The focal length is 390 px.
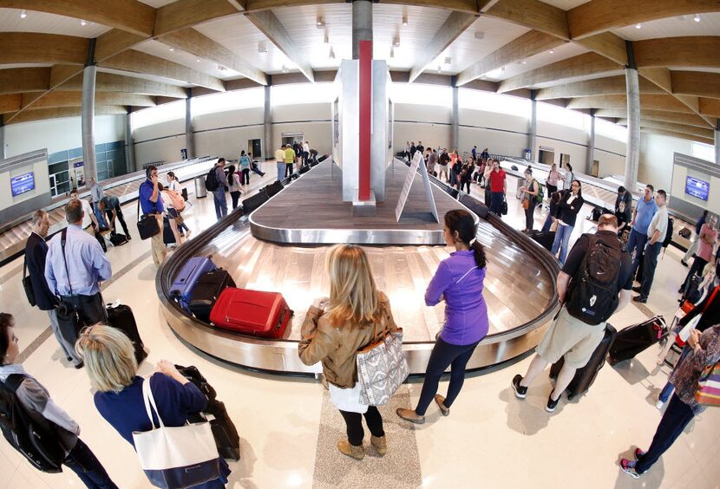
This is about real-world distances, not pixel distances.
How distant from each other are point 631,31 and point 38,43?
2006cm

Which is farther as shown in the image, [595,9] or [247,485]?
[595,9]

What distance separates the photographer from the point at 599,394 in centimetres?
386

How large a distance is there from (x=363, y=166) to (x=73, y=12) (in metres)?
8.31

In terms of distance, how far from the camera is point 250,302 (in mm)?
4406

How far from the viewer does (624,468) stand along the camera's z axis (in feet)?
9.86

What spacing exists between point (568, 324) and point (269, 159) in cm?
3176

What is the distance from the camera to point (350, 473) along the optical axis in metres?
2.95

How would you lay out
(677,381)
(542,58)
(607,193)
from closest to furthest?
(677,381), (607,193), (542,58)

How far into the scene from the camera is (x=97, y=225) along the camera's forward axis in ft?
27.4

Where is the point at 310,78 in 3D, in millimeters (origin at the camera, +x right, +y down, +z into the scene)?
(-3365, -11209, 26547)

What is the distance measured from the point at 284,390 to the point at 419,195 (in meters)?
7.17

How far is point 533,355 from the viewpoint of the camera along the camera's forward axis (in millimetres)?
4598

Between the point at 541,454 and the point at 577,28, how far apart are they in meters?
13.5

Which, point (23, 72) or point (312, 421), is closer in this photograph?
point (312, 421)

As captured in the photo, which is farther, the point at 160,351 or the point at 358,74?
the point at 358,74

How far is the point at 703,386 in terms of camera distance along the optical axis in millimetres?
2420

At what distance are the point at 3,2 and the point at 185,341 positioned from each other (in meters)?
9.56

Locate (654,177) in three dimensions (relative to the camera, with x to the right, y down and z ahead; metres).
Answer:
(28.72, -6.56, 38.38)

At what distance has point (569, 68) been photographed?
63.8ft

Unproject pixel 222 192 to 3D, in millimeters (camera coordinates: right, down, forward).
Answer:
(-3527, -1346, 10094)

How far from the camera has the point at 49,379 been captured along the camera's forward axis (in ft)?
13.7

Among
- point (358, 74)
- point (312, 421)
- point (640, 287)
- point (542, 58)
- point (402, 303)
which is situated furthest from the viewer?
point (542, 58)
